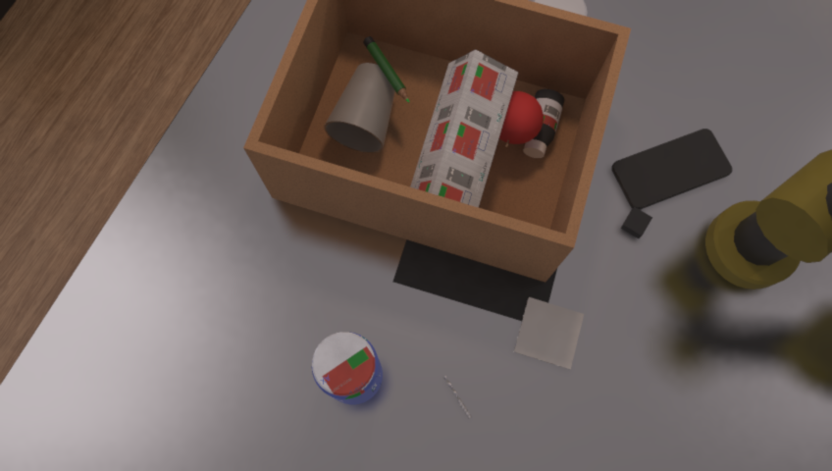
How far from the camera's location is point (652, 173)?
959mm

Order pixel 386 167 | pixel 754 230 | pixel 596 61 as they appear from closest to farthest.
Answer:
pixel 754 230 < pixel 596 61 < pixel 386 167

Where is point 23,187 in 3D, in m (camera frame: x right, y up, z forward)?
(-1.120, 0.136, 1.916)

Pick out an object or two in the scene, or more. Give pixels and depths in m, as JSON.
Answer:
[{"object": "box", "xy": [465, 129], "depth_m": 0.840}, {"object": "cup", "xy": [362, 111], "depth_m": 0.899}]

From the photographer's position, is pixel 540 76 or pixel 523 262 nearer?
pixel 523 262

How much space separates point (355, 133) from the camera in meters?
0.972

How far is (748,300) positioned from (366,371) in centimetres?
53.8

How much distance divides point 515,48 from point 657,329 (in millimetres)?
429

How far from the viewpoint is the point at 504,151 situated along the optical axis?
3.191ft

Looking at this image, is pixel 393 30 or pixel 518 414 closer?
pixel 518 414

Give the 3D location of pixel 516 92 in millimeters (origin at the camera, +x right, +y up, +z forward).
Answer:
(134, 190, 896)

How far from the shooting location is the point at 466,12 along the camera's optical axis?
893mm

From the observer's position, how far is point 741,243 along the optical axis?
88.5 cm

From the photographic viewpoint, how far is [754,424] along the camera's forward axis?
34.11 inches

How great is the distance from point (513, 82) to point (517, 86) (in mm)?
137

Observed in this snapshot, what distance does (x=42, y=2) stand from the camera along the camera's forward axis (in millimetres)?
2097

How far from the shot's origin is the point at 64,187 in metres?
1.917

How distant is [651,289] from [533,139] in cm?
26.2
